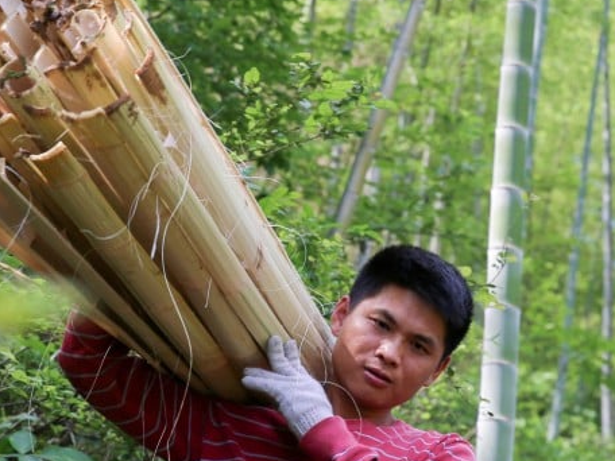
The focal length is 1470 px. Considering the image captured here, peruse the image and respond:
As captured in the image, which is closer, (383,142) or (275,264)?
(275,264)

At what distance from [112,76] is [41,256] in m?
0.30

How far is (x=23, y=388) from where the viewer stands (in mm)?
3159

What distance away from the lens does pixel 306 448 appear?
198 centimetres

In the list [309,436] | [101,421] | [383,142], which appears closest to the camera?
[309,436]

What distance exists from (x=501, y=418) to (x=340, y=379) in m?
2.10

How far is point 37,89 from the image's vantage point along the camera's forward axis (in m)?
1.77

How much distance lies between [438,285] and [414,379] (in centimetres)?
15

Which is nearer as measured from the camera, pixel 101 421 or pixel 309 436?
pixel 309 436

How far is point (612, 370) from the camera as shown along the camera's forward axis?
34.7 feet

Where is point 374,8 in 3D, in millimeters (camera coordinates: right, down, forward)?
(542, -1807, 12041)

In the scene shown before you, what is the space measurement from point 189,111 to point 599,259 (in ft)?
57.6

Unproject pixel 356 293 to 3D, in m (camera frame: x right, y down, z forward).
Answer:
(0.08, 0.10, 2.28)

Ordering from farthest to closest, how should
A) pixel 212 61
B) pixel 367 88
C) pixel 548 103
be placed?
pixel 548 103 → pixel 212 61 → pixel 367 88

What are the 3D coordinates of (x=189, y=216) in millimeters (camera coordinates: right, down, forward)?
(-159, -19, 1971)

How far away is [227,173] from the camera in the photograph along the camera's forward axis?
84.2 inches

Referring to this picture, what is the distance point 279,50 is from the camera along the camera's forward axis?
594cm

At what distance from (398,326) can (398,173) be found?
20.8 feet

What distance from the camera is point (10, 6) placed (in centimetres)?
190

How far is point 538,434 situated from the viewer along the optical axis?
10416mm

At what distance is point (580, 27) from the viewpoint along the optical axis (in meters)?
14.1

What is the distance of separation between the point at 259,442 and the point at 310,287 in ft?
3.95

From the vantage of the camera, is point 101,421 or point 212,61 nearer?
point 101,421
